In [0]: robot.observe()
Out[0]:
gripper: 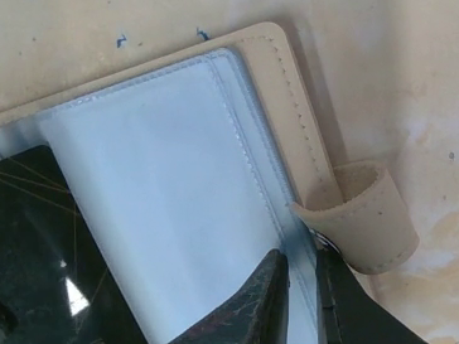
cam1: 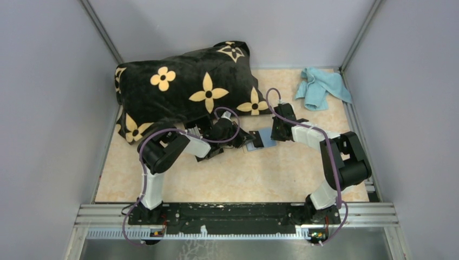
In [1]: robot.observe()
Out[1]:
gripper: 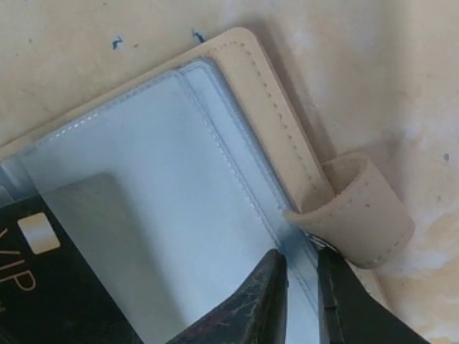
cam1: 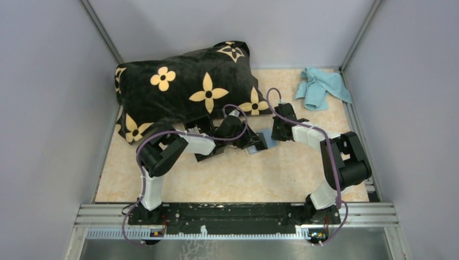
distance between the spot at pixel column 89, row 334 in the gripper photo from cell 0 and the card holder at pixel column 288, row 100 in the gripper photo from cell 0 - 9cm
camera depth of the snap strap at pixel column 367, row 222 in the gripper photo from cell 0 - 13cm
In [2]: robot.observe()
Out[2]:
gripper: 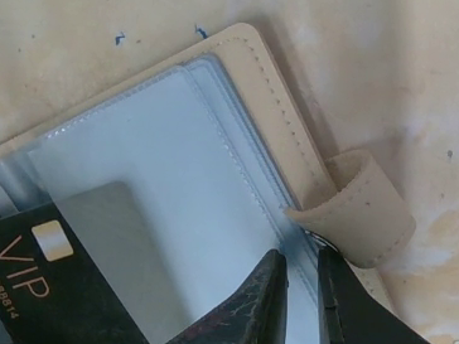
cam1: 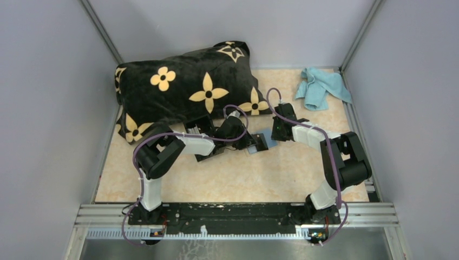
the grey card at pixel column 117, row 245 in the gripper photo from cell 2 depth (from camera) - 16cm
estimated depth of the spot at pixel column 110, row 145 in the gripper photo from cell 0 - 15cm
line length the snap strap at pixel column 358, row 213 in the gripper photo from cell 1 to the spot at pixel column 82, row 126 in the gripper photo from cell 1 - 8cm
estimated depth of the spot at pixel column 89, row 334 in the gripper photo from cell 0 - 17cm
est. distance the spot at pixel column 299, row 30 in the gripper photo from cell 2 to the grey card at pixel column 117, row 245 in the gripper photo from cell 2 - 8cm
